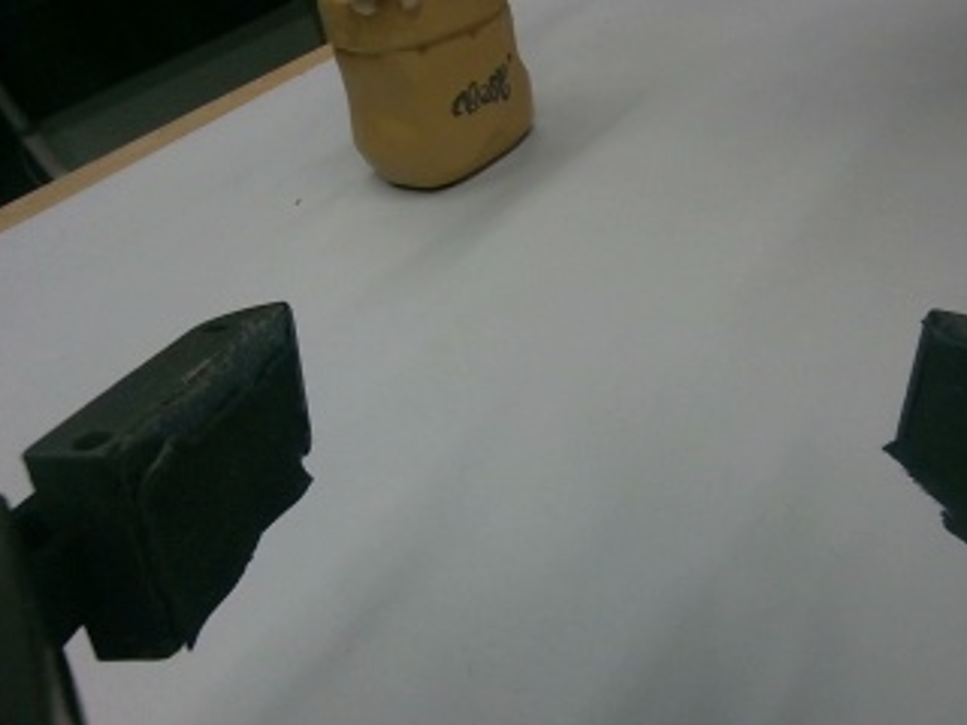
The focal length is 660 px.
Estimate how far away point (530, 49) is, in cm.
39.4
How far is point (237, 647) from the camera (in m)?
0.149
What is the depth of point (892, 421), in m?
0.165
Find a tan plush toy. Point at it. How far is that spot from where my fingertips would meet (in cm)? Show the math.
Where the fingertips would meet: at (615, 399), depth ≈ 11.2 cm
Tan plush toy: at (424, 52), depth ≈ 25.1 cm
Ahead = object depth − fingertip depth = 25.1 − 11.2 = 13.9 cm
Right of the fingertips ≈ -6.0 cm
Down from the fingertips ≈ -12.5 cm
Straight-line distance = √(ahead² + right² + down²) = √(13.9² + (-6.0)² + (-12.5)²) = 19.6 cm
